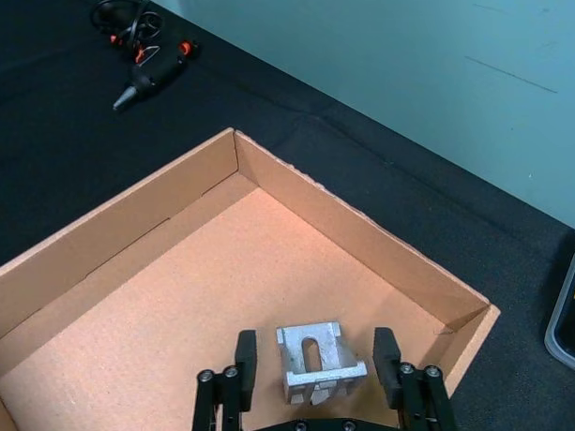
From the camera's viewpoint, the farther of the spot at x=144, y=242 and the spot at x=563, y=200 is the spot at x=563, y=200.
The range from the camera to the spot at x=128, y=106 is 13.4 inches.
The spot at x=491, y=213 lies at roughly 10.8 inches from the camera.
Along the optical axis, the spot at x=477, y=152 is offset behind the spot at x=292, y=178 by 13.4 inches.
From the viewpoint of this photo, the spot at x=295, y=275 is 9.3 inches away.
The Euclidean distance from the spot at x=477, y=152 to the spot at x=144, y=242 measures 21.1 inches.
